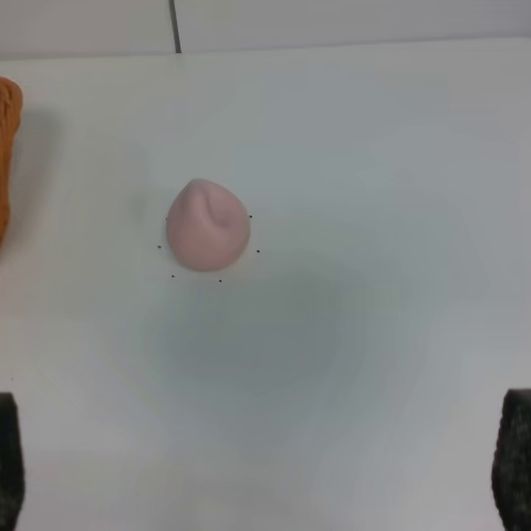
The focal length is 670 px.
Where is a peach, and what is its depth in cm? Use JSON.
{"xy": [208, 227], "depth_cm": 47.9}
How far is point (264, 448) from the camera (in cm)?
39.8
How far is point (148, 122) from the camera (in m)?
0.618
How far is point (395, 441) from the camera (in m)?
0.397
